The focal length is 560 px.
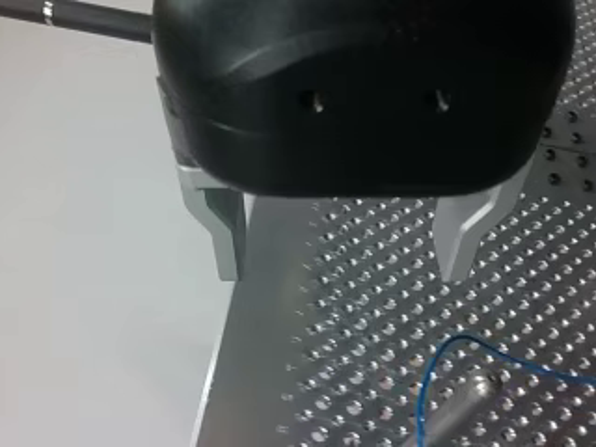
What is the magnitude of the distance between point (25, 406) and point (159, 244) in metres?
0.14

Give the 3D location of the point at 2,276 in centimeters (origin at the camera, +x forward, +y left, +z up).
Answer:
(39.1, 20.3, -3.7)

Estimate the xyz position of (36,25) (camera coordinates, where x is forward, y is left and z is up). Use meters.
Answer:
(0.580, 0.263, 0.199)

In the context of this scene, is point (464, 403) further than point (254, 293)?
No

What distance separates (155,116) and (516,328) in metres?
0.35

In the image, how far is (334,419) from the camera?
350 millimetres

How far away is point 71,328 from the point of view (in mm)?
368

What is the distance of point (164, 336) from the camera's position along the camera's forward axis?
14.67 inches

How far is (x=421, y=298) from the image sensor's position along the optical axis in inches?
16.13

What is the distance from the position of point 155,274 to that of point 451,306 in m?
0.21

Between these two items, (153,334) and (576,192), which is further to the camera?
(576,192)

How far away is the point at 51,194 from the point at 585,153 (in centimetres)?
47.0

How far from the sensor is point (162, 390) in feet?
1.14

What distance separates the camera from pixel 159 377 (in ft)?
1.16

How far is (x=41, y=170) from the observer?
0.46 metres

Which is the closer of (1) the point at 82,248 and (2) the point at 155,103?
(1) the point at 82,248

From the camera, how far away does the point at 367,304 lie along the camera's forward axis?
0.40 m
